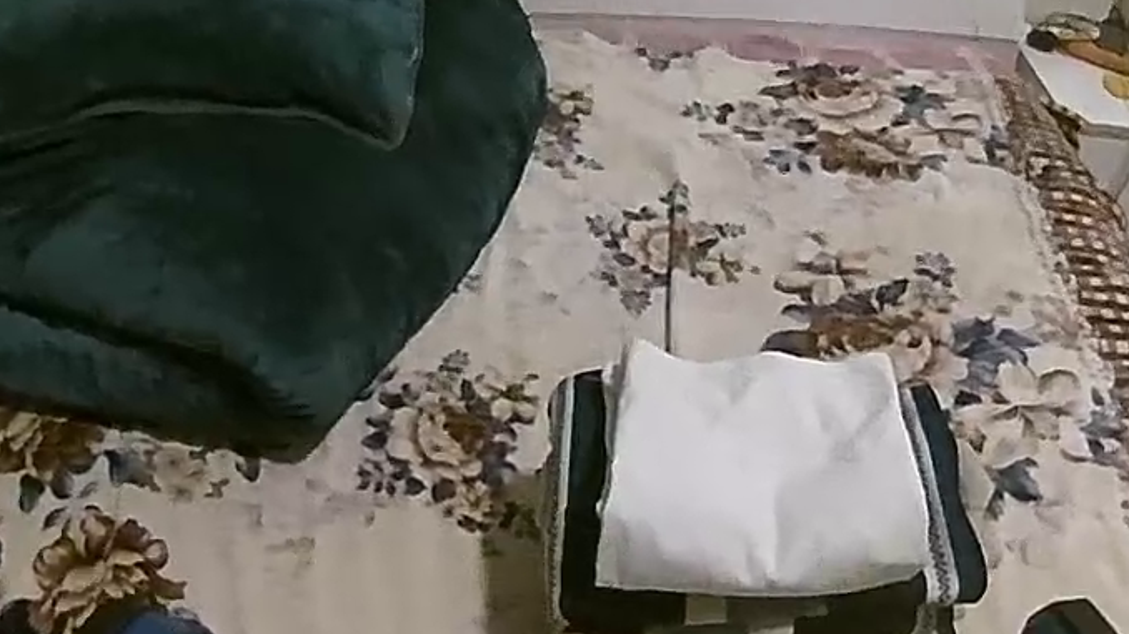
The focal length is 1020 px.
Prompt: 51 cm of clearance, enough for the white garment located at (763, 473)? Yes or no?
Response: yes

Prompt: How far off is the white garment located at (763, 473) from whoever took this picture? Give it in centimetres. Just the number.
Response: 65.5

